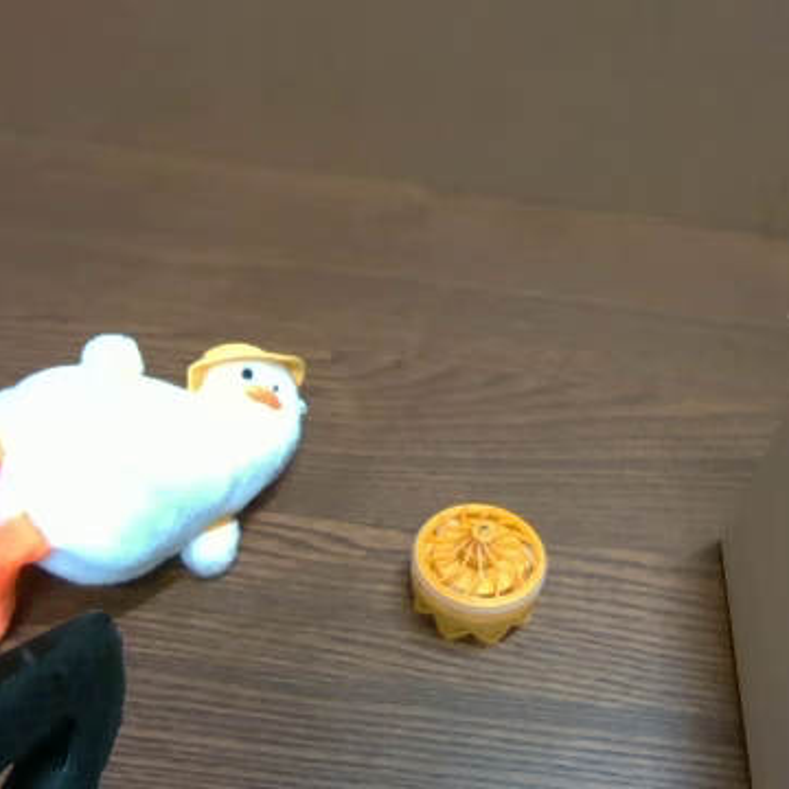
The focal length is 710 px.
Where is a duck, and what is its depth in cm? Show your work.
Location: (112, 463)
Edge pixels: (59, 367), (131, 579)
Size in pixels = sqrt((131 - 59)^2 + (579 - 367)^2) = 224 px
True size: about 7.9 cm
Depth = focal length * true size / size in pixels = 710 * 7.9 / 224 = 25.0 cm
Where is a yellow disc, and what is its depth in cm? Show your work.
Location: (478, 549)
Edge pixels: (412, 564), (542, 579)
Size in pixels = sqrt((542 - 412)^2 + (579 - 564)^2) = 131 px
True size: about 4.9 cm
Depth = focal length * true size / size in pixels = 710 * 4.9 / 131 = 26.6 cm
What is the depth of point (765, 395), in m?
0.42
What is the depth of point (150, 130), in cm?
57.7
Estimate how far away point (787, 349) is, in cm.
46.3
